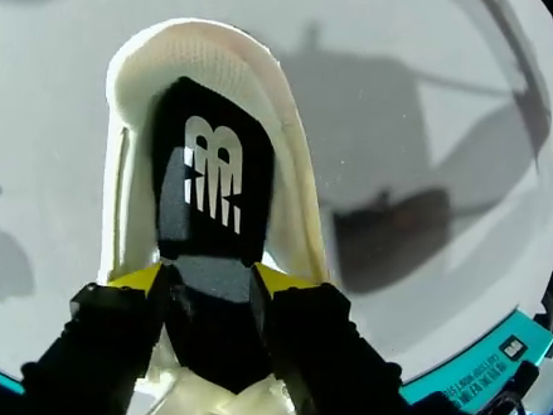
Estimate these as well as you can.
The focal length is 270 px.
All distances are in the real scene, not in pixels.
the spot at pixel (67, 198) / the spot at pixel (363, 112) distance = 0.229m
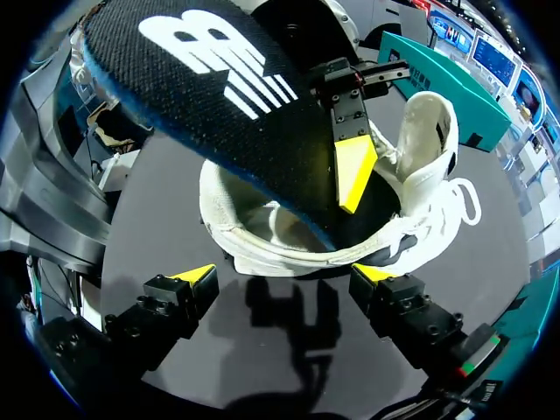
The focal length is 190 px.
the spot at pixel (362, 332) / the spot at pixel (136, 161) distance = 0.461m
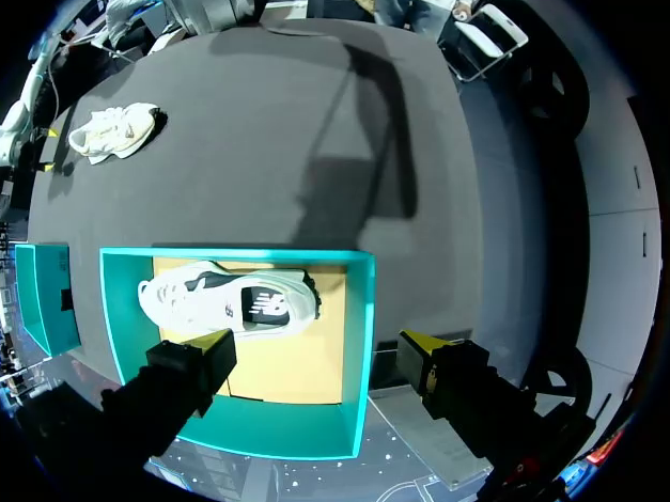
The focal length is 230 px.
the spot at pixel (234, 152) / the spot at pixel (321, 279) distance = 0.268m
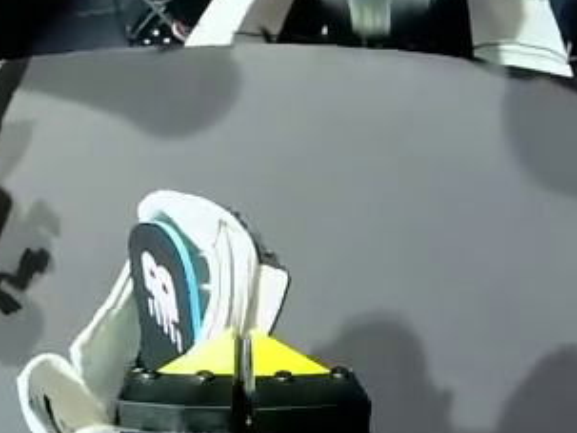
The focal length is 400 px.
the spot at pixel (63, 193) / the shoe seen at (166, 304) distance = 0.264m
